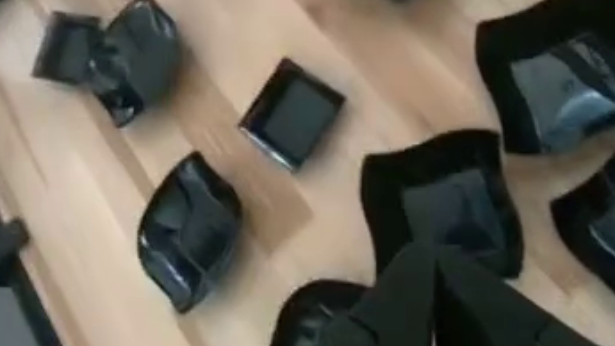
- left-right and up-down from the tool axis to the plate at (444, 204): 31 mm to the right, 89 mm down
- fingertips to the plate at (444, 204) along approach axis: 230 mm
